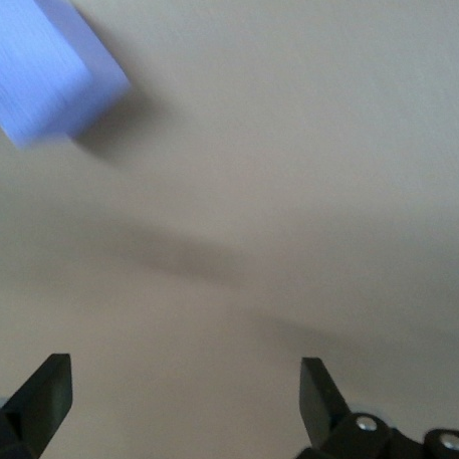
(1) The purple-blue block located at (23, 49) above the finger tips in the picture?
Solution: yes
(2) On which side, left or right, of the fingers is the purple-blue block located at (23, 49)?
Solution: left
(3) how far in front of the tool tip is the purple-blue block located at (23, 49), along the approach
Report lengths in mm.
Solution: ~38 millimetres
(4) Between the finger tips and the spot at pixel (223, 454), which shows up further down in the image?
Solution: the spot at pixel (223, 454)
